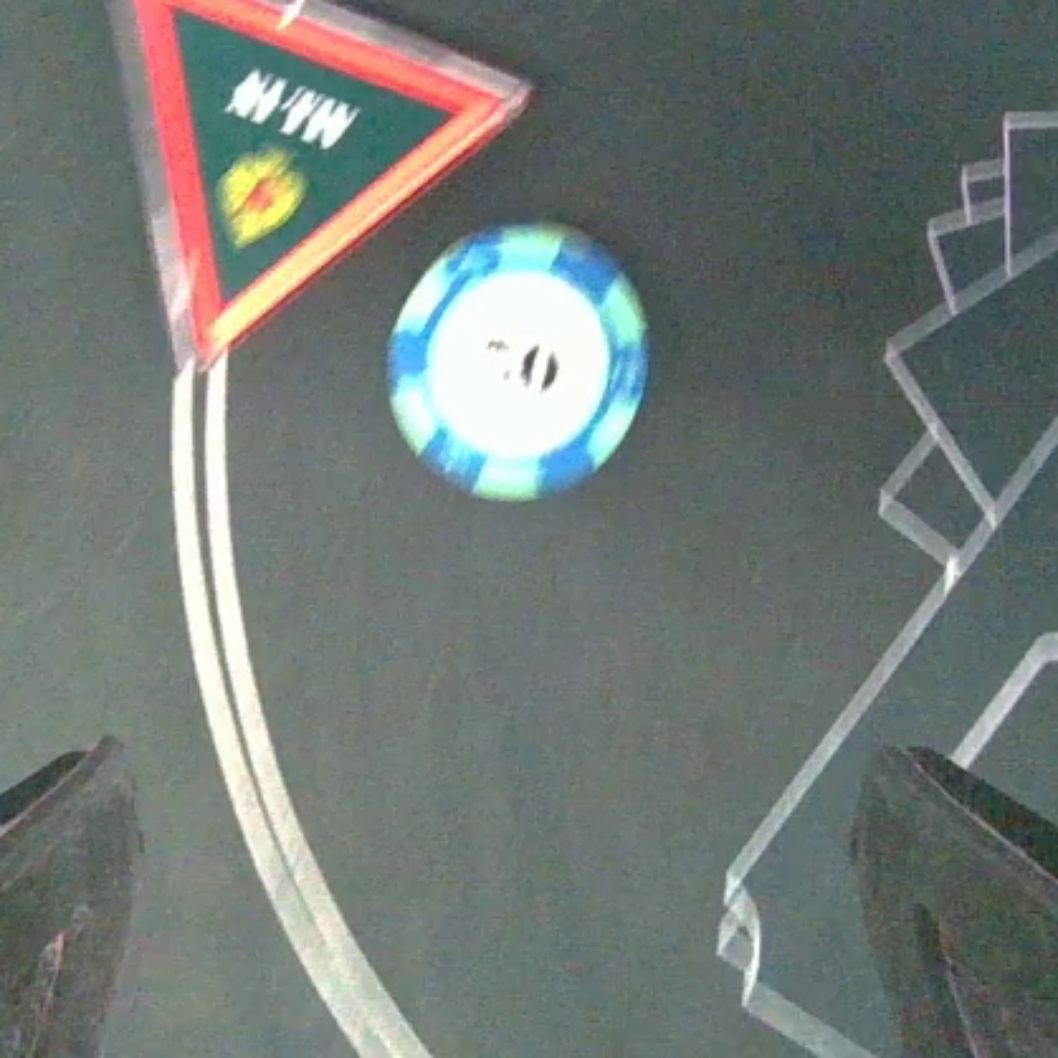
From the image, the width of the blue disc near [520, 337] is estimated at 4.1 centimeters.
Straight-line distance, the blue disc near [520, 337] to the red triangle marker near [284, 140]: 5.0 centimeters.
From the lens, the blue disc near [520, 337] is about 15.5 centimeters away.
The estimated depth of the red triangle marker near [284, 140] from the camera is 15.9 centimeters.
